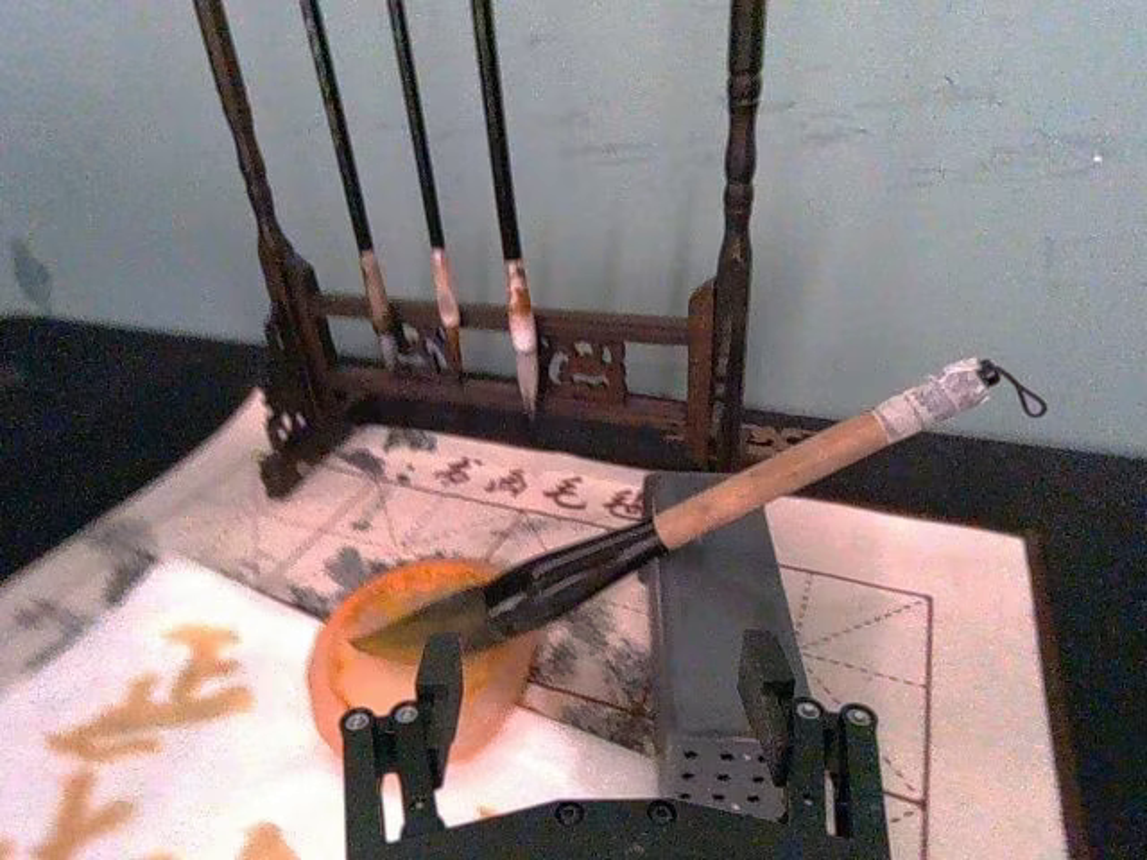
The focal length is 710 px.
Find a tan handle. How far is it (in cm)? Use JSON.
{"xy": [857, 438], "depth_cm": 21.9}
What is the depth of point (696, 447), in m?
0.33
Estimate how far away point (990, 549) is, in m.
0.33
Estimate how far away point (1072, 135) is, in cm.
32.2
